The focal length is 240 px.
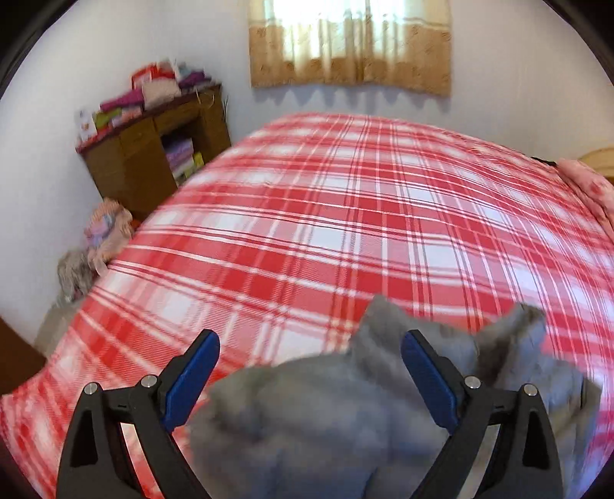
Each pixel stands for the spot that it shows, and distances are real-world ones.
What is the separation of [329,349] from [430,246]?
222 mm

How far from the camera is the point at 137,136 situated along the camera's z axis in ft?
3.370

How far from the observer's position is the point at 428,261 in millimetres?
317

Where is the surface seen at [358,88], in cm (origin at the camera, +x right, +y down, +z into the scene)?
(37.0, -131.8, 140.8)

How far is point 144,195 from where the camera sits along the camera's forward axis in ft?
4.061

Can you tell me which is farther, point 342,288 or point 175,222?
point 175,222

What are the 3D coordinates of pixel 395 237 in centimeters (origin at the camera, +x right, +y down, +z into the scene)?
(13.3, -4.1, 35.4)

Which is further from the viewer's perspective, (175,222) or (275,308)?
(175,222)

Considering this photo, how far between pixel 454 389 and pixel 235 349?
23.1 centimetres

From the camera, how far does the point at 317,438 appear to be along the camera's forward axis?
0.155m

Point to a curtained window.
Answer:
[349,42]

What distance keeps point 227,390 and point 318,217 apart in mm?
302

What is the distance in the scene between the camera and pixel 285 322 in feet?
0.881

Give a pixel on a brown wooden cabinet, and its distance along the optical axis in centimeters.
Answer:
(146, 153), 114.3 centimeters

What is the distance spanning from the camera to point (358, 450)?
0.483ft

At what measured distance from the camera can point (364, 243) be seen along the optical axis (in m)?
0.349

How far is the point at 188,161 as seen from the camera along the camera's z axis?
162.3 centimetres

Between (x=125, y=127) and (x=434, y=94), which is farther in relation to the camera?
(x=434, y=94)

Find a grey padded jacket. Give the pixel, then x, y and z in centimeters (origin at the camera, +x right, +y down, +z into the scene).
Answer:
(307, 414), at (-0.2, 12.5, 17.0)

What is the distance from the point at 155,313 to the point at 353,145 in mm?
648
